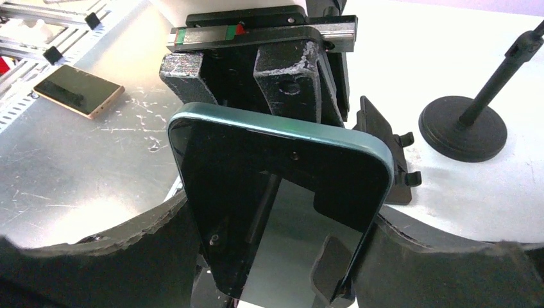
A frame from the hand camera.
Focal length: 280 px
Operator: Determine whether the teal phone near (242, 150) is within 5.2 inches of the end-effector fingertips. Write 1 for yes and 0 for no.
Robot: 1
